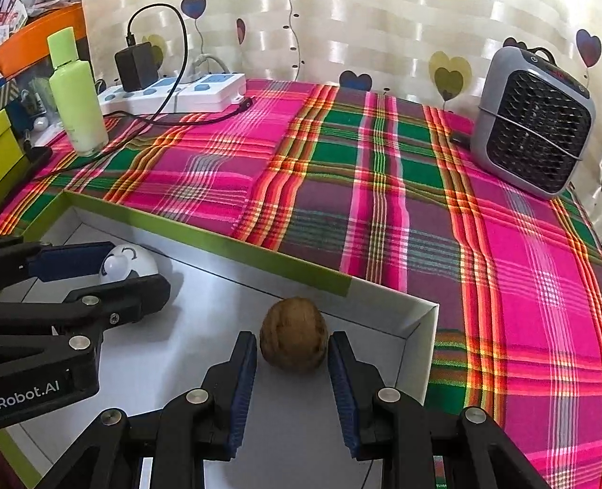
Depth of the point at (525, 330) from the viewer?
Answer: 13.3 centimetres
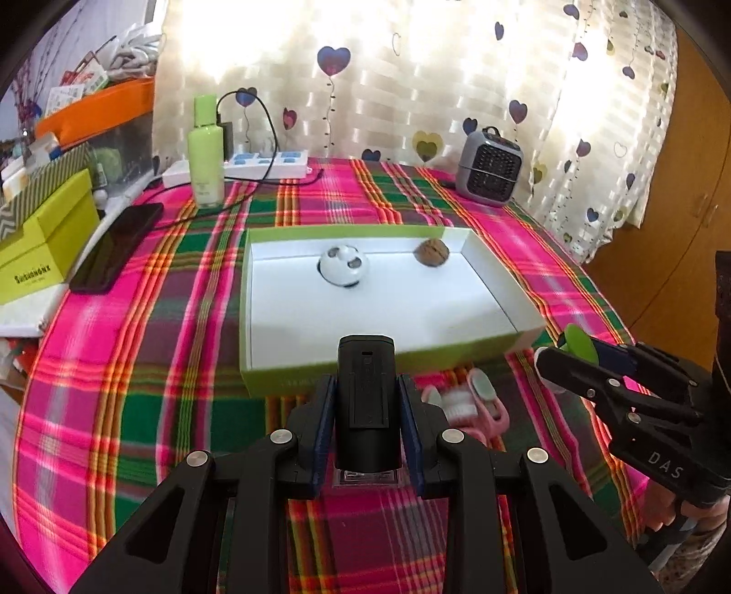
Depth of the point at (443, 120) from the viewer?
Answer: 49.7 centimetres
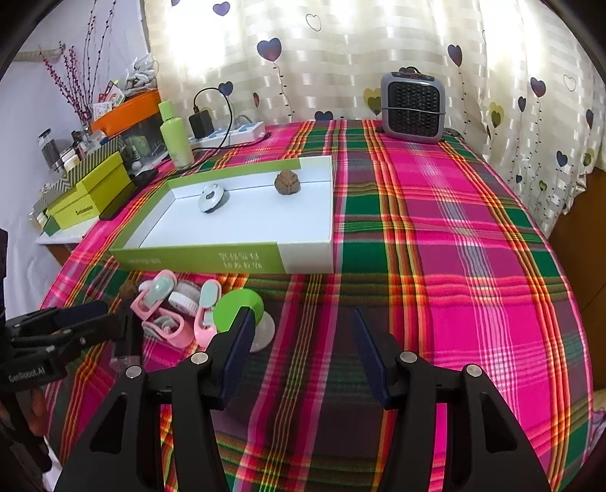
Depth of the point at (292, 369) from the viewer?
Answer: 13.3 centimetres
